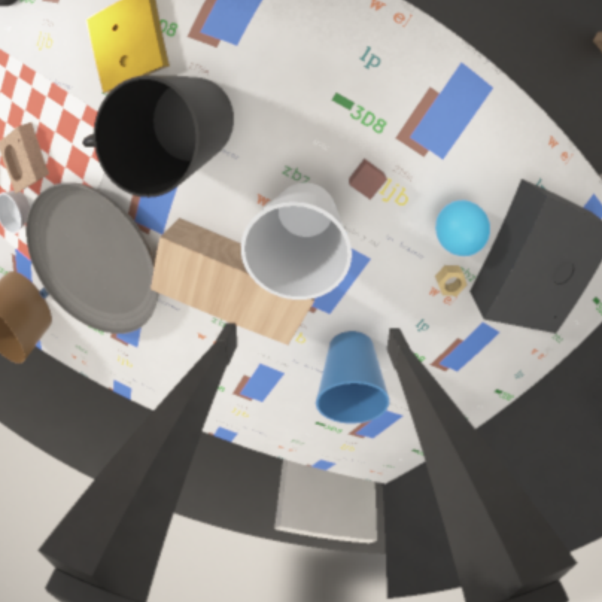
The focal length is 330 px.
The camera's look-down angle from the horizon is 52°.
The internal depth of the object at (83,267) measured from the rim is 0.021 m.
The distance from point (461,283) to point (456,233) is 0.093 m.
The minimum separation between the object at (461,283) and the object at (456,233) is 0.032 m.
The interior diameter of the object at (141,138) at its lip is 0.091 m.
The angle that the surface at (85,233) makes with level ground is 0°.
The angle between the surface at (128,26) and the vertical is 90°.
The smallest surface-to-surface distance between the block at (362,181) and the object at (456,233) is 0.063 m.
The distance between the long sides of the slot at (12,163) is 0.028 m.
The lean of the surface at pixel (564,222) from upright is 90°.
